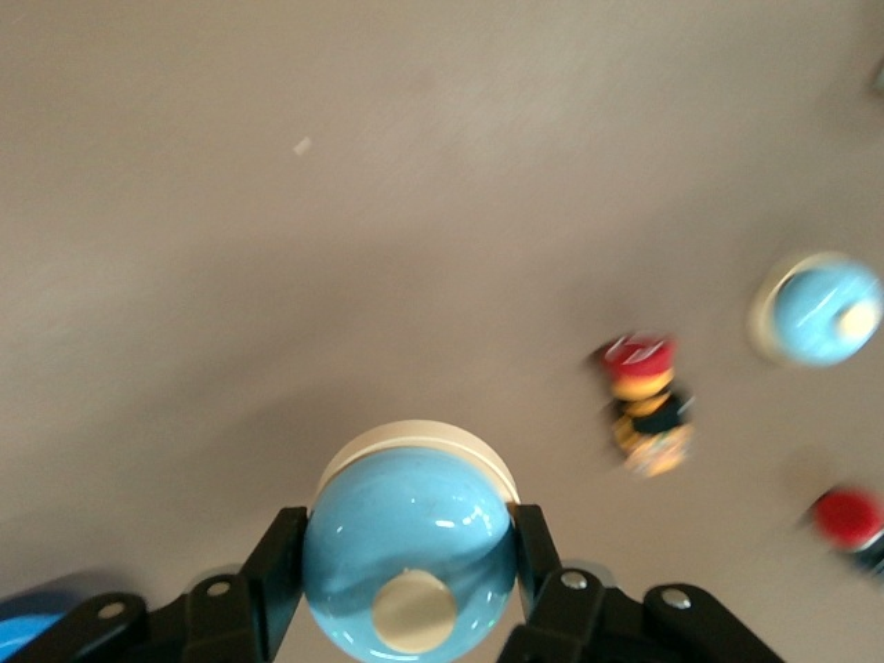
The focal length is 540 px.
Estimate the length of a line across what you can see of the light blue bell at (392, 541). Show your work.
Actual span ≈ 5.4 cm
Edges: (304, 541), (514, 541)
Span in pixels = 514 − 304 = 210 px
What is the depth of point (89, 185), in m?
0.268
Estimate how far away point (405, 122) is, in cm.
27.9
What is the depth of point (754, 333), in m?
0.332
